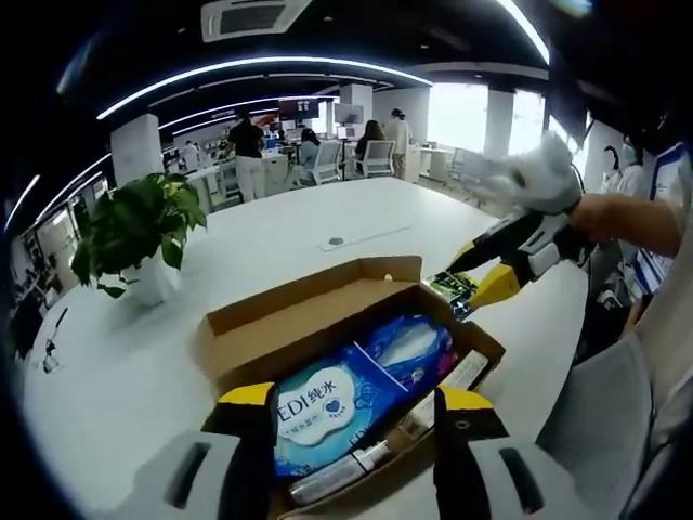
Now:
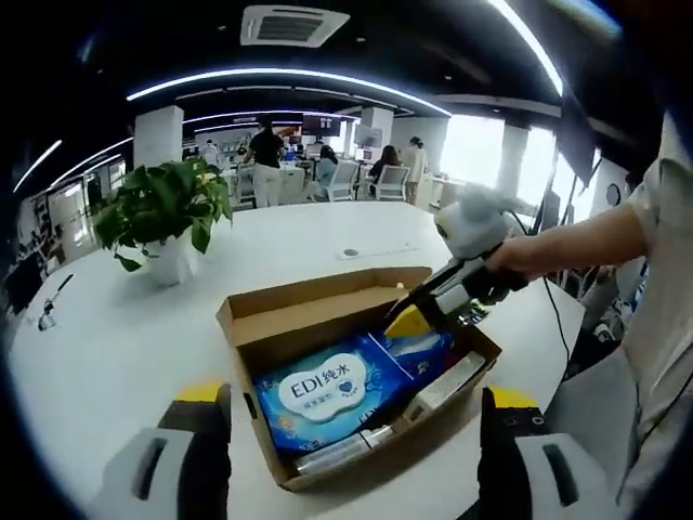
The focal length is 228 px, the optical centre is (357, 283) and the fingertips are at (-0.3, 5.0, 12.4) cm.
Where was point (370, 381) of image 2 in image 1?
[359, 396]
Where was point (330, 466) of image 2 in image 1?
[324, 491]
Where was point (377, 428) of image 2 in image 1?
[370, 446]
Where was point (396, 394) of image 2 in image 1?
[389, 411]
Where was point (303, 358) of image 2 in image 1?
[288, 376]
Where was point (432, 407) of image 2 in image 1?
[427, 427]
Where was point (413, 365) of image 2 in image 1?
[406, 374]
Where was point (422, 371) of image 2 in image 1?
[417, 380]
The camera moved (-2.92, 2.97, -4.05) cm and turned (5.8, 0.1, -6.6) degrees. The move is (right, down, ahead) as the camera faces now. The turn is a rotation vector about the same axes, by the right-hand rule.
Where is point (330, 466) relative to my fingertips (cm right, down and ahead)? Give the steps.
Same point in image 1: (324, 491)
Lens distortion: too large to triangulate
Depth ≈ 17.0 cm
Right of the camera ≈ -2.6 cm
Down from the camera ≈ 17.9 cm
From the fingertips = (right, down, depth) - fingertips = (-2.6, 17.9, 17.0) - (-0.3, 5.0, 12.4) = (-2.3, 12.9, 4.6) cm
Would closing now pinch that exact spot? no
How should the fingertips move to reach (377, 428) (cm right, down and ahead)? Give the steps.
Same point in image 1: (370, 446)
Lens distortion: too large to triangulate
Depth ≈ 22.6 cm
Right of the camera ≈ 2.3 cm
Down from the camera ≈ 16.8 cm
From the fingertips = (right, down, depth) - fingertips = (2.3, 16.8, 22.6) - (-0.3, 5.0, 12.4) = (2.6, 11.8, 10.2) cm
Would closing now pinch that exact spot? no
